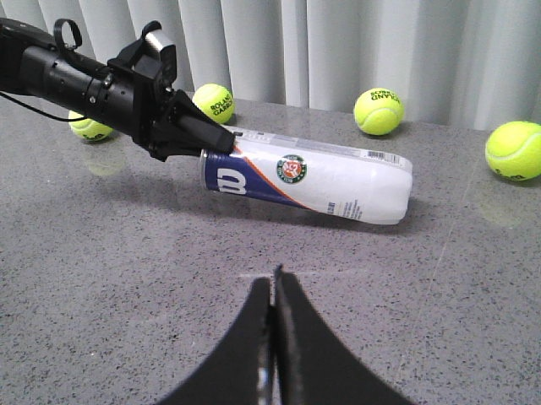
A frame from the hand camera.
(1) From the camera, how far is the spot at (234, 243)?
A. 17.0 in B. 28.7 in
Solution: A.
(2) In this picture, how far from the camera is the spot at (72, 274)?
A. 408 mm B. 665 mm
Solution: A.
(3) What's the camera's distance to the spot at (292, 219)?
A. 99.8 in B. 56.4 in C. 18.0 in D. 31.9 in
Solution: C.
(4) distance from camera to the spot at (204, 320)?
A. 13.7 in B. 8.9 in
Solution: A.
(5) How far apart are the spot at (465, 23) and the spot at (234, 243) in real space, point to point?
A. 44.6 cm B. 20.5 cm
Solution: A.
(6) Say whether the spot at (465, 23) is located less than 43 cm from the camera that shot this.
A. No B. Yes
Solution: A.
